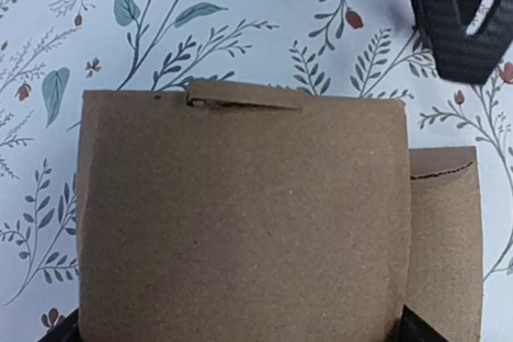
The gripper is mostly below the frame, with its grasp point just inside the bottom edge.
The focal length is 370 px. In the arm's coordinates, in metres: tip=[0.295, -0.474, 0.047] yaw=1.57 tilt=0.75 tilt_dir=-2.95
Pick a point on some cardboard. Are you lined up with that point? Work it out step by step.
Cardboard: at (246, 265)
Where the gripper would land if lowered straight down: (242, 329)
Gap right in the picture ≈ 0.005 m
Gap up in the picture ≈ 0.019 m
Picture right, in the arm's axes = (cos(yaw), sin(yaw)) = (cos(1.57), sin(1.57)) = (0.001, 1.000)
Picture up, in the arm's axes = (-sin(yaw), cos(yaw)) = (-1.000, 0.001)
Move = gap right × picture right + gap up × picture up = 0.005 × (0.001, 1.000) + 0.019 × (-1.000, 0.001) = (-0.019, 0.005) m
Goal = tip + move = (0.295, -0.474) + (-0.019, 0.005) = (0.276, -0.469) m
Length of the move = √((-0.019)² + 0.005²) = 0.01965 m
Lined up (within 0.02 m)? 0.01965 < 0.02, so yes
